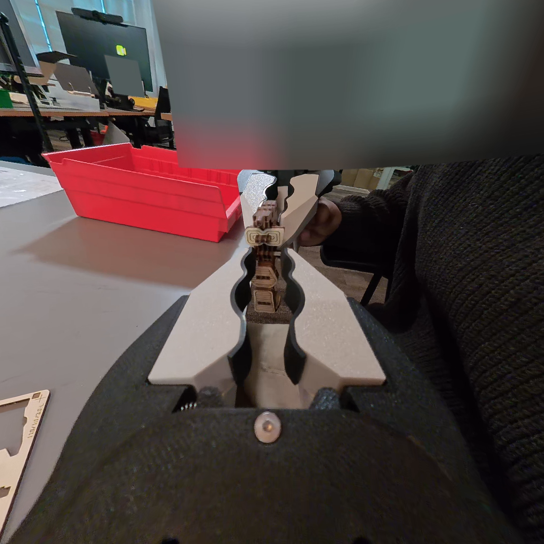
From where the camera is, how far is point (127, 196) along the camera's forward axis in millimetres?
375

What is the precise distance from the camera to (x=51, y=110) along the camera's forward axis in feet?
6.127

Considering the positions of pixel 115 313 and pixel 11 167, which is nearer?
pixel 115 313

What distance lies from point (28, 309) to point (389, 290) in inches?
17.38

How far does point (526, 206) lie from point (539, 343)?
0.075 m

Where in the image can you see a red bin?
(141, 191)

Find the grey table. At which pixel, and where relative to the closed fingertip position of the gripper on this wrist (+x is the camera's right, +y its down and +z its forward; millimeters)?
[73, 294], offset (-234, 41, 116)

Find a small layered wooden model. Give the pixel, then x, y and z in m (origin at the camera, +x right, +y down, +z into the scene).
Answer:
(264, 273), at (-0.005, 0.001, 0.144)

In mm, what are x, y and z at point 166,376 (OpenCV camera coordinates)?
(-30, 29, 64)

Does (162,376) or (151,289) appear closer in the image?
(162,376)

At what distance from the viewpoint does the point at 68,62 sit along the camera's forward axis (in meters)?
4.594

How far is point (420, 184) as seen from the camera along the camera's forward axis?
0.242 m

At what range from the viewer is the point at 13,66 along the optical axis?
35.03 inches

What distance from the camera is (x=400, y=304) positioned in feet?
0.890

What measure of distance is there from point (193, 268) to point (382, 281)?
64.29 inches

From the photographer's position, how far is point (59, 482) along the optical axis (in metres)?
0.045

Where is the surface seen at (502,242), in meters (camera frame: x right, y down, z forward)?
(0.136, -0.017, 0.135)

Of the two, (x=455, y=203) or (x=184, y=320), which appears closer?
(x=184, y=320)

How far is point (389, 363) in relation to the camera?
68 mm

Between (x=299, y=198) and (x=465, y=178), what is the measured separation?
12.2cm
